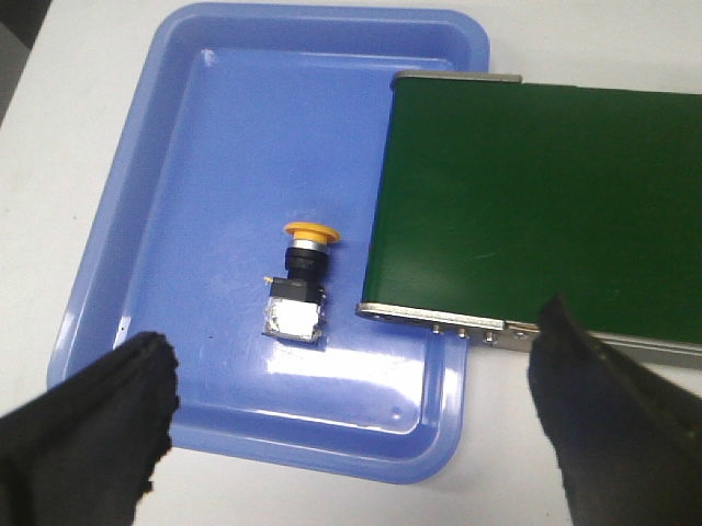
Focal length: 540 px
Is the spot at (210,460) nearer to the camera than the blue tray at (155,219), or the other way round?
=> spot at (210,460)
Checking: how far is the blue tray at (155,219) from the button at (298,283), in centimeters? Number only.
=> 13.1
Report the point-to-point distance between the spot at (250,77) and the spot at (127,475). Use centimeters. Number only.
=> 37.9
